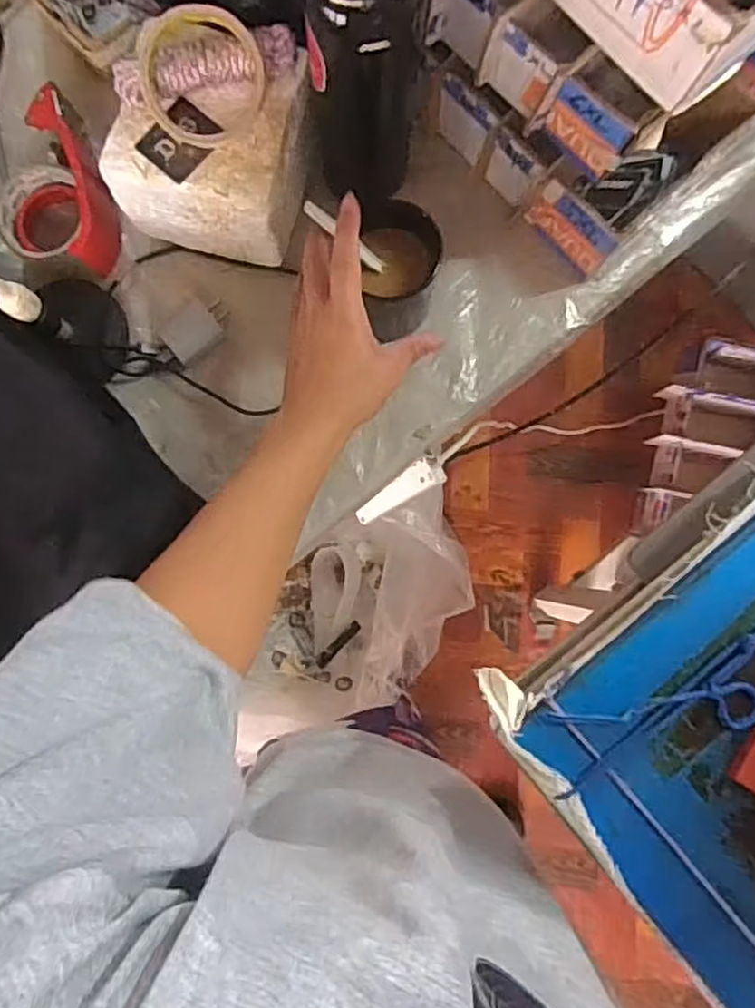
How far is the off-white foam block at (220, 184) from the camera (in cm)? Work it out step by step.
Edges: (281, 74), (279, 268)
Real size: about 16.4 cm
Apparent size = sqrt((281 - 279)^2 + (268 - 74)^2) = 194 px
Focal length: about 680 px
Distance from the camera = focal length * real size / apparent size = 680 * 16.4 / 194 = 57.5 cm
